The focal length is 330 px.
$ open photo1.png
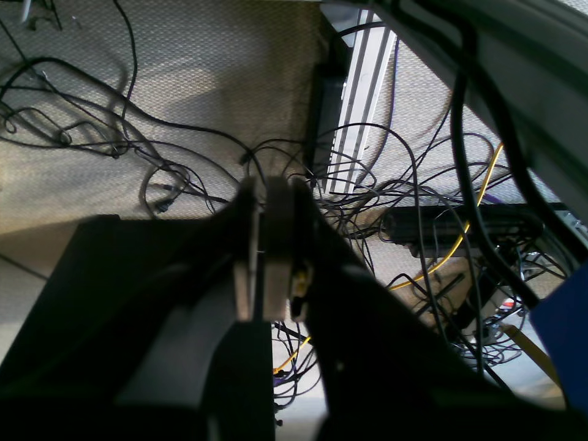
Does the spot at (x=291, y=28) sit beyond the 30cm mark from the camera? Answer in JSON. {"estimate": true}
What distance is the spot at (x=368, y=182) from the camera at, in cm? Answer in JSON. {"estimate_cm": 74.0}
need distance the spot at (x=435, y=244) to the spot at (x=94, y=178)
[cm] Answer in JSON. {"estimate_cm": 79.5}
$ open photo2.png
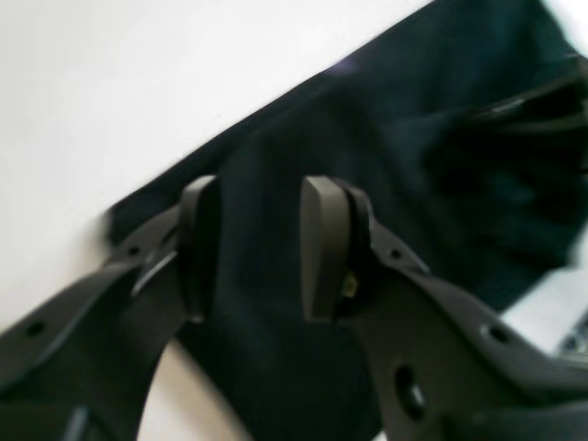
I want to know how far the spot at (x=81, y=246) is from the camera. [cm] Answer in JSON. {"estimate_cm": 20.3}
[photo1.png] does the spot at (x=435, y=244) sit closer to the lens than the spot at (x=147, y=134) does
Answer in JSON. {"estimate": false}
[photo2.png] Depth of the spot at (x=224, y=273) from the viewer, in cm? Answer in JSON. {"estimate_cm": 22.2}
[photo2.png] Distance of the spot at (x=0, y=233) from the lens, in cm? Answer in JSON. {"estimate_cm": 19.4}
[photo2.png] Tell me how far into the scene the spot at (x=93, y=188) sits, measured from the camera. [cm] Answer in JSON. {"estimate_cm": 21.3}
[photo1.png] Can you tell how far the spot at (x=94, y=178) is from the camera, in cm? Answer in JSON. {"estimate_cm": 66.7}
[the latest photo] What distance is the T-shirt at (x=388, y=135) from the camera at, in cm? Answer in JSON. {"estimate_cm": 27.2}
